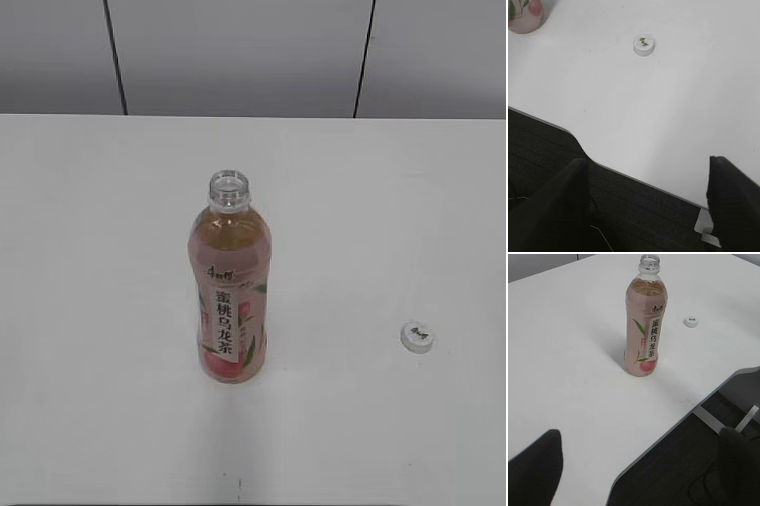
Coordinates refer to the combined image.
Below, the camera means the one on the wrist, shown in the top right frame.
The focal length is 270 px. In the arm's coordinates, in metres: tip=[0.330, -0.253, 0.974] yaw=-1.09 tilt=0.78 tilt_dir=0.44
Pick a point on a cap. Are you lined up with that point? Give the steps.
Cap: pixel (643, 44)
Spot straight below the gripper: (637, 215)
Offset right in the picture: about 0.005 m
Offset up in the picture: about 0.209 m
Picture right, in the arm's axes = (cos(yaw), sin(yaw)) = (cos(-1.09), sin(-1.09)) = (0.462, -0.887)
Picture up, in the arm's axes = (-sin(yaw), cos(yaw)) = (0.887, 0.462)
Move = offset right * picture right + offset up * picture up = 0.005 * (0.462, -0.887) + 0.209 * (0.887, 0.462) = (0.188, 0.092) m
Goal = tip + move = (0.330, -0.253) + (0.188, 0.092) = (0.518, -0.161) m
Length of the move = sqrt(0.188^2 + 0.092^2) = 0.209 m
Lined up (within 0.02 m)? 0.209 >= 0.02, so no
